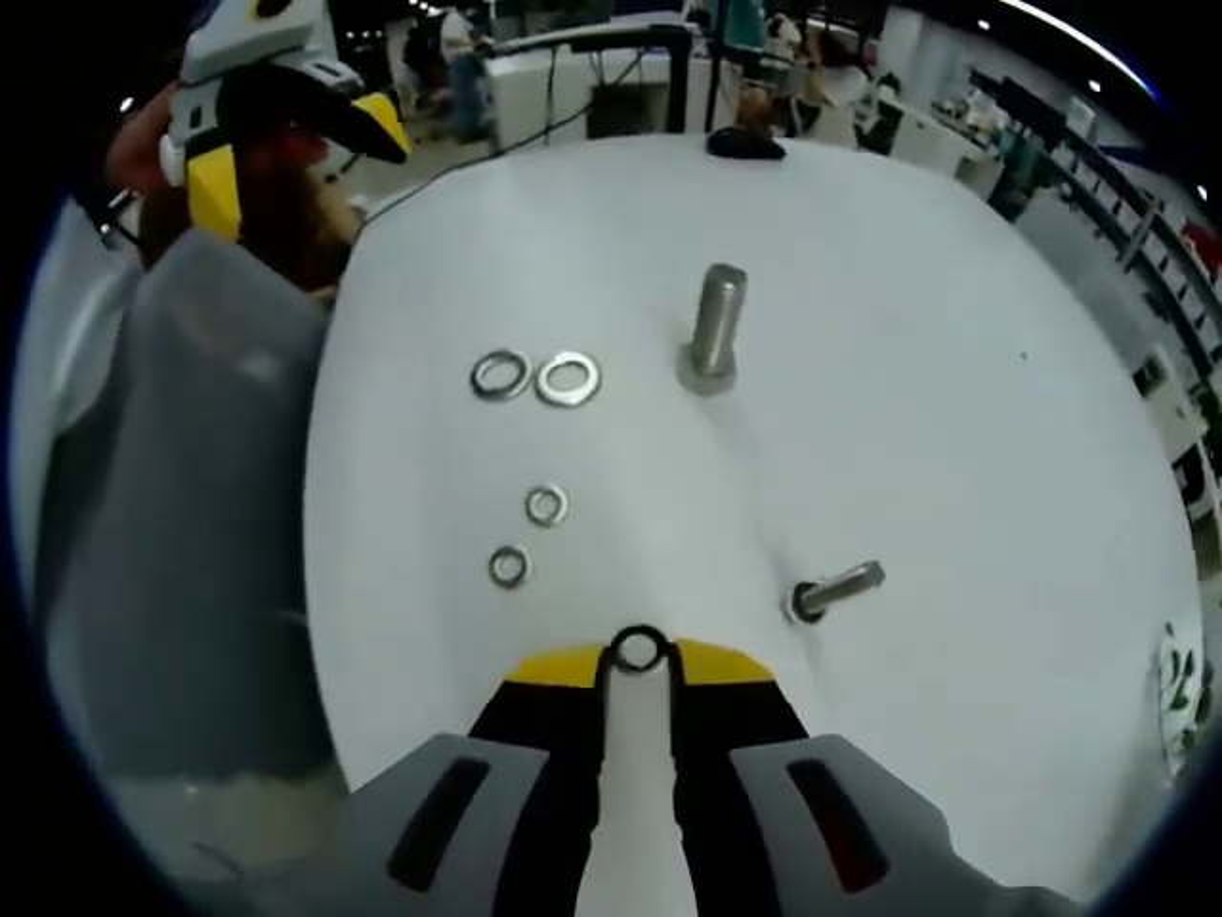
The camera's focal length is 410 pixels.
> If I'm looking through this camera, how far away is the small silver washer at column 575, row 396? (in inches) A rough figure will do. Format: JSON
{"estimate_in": 8}
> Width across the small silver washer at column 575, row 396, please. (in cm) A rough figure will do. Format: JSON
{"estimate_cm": 4}
